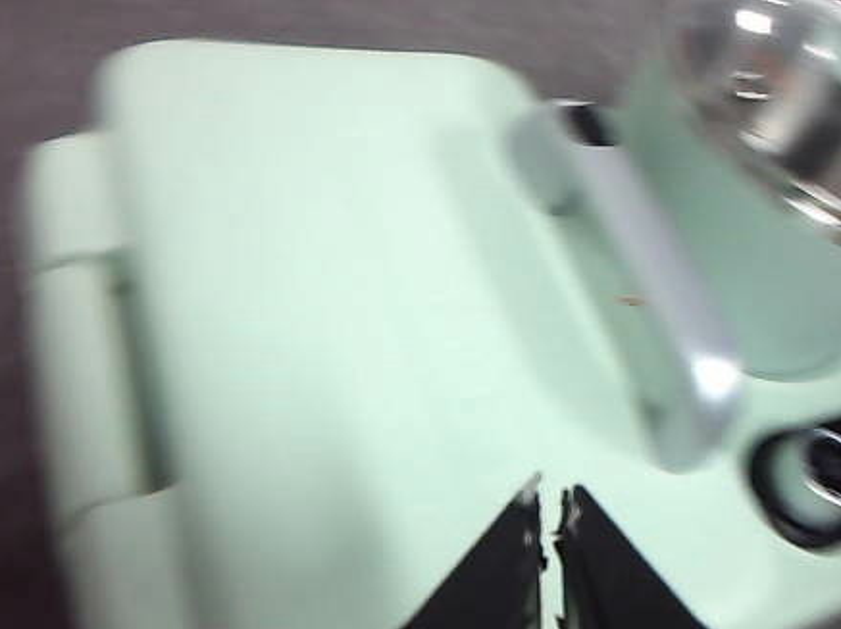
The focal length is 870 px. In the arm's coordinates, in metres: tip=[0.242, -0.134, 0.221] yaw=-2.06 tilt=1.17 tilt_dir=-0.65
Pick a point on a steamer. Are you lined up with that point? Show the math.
Steamer: at (770, 268)
Spot straight below the gripper: below the image
Offset right in the image ≈ 0.112 m
Offset up in the image ≈ 0.170 m
Image right, in the arm's axes = (cos(yaw), sin(yaw)) = (cos(-2.06), sin(-2.06)) = (-0.470, -0.883)
Image up, in the arm's axes = (-sin(yaw), cos(yaw)) = (0.883, -0.470)
Move = offset right × image right + offset up × image up = 0.112 × (-0.470, -0.883) + 0.170 × (0.883, -0.470) = (0.097, -0.179) m
New position = tip + move = (0.242, -0.134) + (0.097, -0.179) = (0.339, -0.313) m
Length of the move = √(0.097² + (-0.179)²) = 0.204 m
Lined up (within 0.02 m)? 0.204 ≥ 0.02, so no
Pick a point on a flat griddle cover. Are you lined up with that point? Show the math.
Flat griddle cover: at (347, 326)
Spot straight below the gripper: below the image
Offset right in the image ≈ -0.030 m
Offset up in the image ≈ 0.116 m
Image right, in the arm's axes = (cos(yaw), sin(yaw)) = (cos(-2.06), sin(-2.06)) = (-0.470, -0.883)
Image up, in the arm's axes = (-sin(yaw), cos(yaw)) = (0.883, -0.470)
Move = offset right × image right + offset up × image up = -0.030 × (-0.470, -0.883) + 0.116 × (0.883, -0.470) = (0.117, -0.028) m
New position = tip + move = (0.242, -0.134) + (0.117, -0.028) = (0.359, -0.162) m
Length of the move = √(0.117² + (-0.028)²) = 0.120 m
Lined up (within 0.02 m)? 0.120 ≥ 0.02, so no
